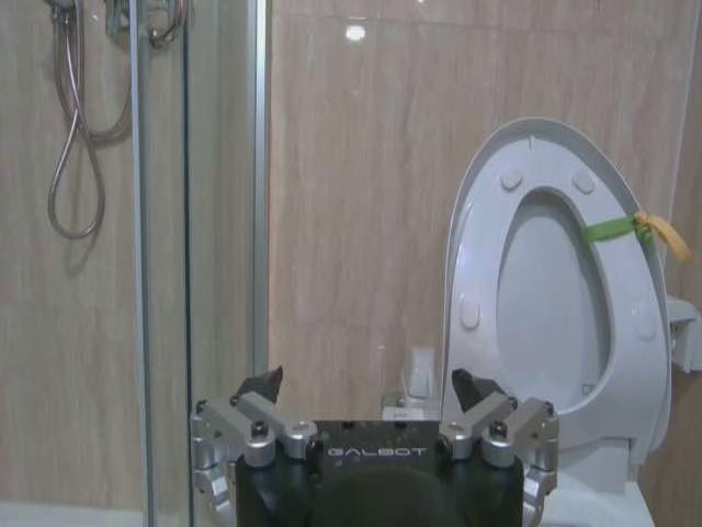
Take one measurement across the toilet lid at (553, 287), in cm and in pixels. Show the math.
Real size ≈ 37.8 cm
Edges: (446, 287), (664, 287)
Size in the image = 664 - 446 = 218 px
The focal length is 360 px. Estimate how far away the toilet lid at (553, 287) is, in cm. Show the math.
Distance from the camera = focal length · real size / size in the image = 360 · 37.8 / 218 = 62.4 cm
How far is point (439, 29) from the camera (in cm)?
89.5
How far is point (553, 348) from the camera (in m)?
0.679
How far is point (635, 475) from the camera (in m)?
0.656
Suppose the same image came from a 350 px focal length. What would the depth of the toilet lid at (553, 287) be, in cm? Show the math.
Distance from the camera = focal length · real size / size in the image = 350 · 37.8 / 218 = 60.7 cm
